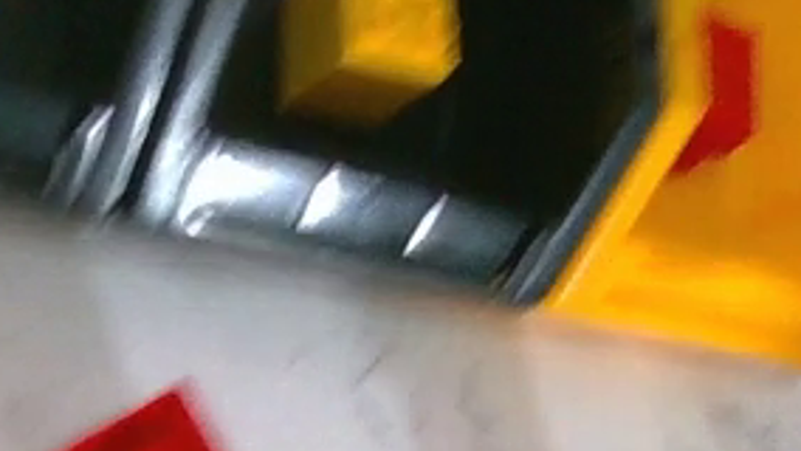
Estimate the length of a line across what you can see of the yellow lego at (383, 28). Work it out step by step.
Physical size ≈ 4.9 cm
Endpoints: (280, 28), (458, 28)
Apparent size = 458 - 280 = 178 px
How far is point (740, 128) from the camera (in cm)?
35.1
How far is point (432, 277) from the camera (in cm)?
28.7
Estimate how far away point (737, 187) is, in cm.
38.5
